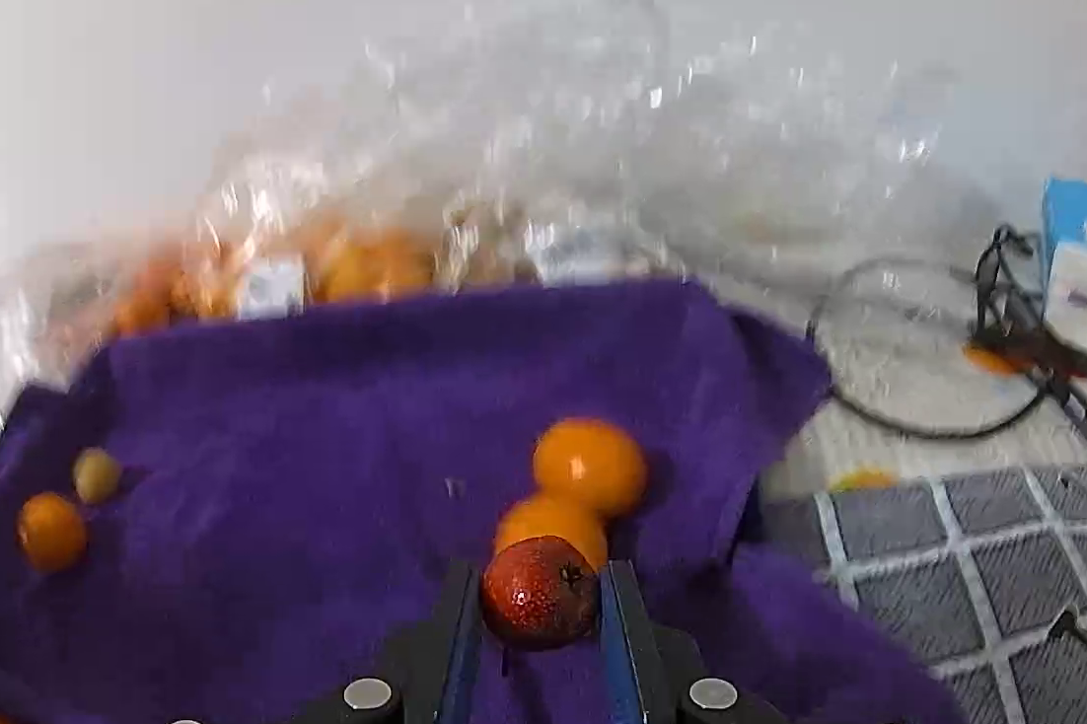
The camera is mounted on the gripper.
**Question:** Keeping the small red fruit at pixel <541, 587> where it is, which way must the purple towel at pixel <311, 467> be moved to reach it, right or left?
**Answer:** Right

**Question:** vertically in the picture, does the purple towel at pixel <311, 467> go down or up to reach the small red fruit at pixel <541, 587>?
**Answer:** Down

**Question:** Seen from the camera, does the small red fruit at pixel <541, 587> appear closer or farther than the purple towel at pixel <311, 467>?
**Answer:** Closer

**Question:** is the small red fruit at pixel <541, 587> less than 0.34 inches across
(Y/N)
**Answer:** N

